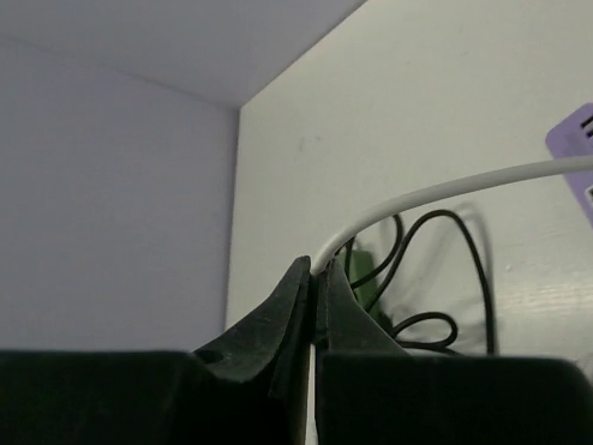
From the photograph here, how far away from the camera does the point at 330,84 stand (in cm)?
72.5

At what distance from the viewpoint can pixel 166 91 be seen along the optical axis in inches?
37.66

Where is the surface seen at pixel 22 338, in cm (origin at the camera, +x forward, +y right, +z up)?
(74.6, -41.3, -17.5)

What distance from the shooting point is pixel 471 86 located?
0.484 meters

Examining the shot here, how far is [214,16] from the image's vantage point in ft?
2.413

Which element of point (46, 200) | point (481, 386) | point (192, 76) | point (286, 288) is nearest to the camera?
point (481, 386)

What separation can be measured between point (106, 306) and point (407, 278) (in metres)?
0.537

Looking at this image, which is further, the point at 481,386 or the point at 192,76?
the point at 192,76

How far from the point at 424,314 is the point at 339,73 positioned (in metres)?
0.426

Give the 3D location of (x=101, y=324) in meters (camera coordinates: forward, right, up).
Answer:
(0.807, -0.320, -0.168)

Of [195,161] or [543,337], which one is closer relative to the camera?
[543,337]

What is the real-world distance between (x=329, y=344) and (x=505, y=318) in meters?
0.382

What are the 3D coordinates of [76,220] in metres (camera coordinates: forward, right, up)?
(0.820, -0.368, 0.004)

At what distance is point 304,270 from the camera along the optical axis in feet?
0.434

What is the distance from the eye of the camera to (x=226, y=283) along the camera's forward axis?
36.94 inches

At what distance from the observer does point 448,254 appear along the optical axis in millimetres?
479

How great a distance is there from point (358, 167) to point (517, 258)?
274 millimetres

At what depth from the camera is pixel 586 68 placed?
378mm

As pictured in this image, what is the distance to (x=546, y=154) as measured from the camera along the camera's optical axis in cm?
39.9

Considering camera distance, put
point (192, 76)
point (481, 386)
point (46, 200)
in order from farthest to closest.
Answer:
point (192, 76) > point (46, 200) > point (481, 386)

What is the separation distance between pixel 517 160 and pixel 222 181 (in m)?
0.664

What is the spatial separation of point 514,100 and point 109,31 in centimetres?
65.5

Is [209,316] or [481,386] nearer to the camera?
[481,386]
